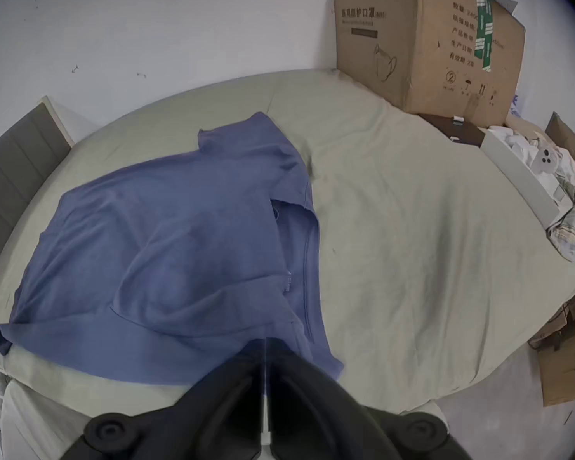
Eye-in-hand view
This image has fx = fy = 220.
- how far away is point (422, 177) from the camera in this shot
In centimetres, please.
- roughly 33.7 cm
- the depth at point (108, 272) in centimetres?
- roughly 24.1 cm
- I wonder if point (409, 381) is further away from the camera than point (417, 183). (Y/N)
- N
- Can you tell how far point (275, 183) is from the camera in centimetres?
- roughly 31.8 cm
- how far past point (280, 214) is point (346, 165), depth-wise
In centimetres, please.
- roughly 7.4 cm
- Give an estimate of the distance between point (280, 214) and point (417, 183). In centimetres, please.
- roughly 23.9 cm
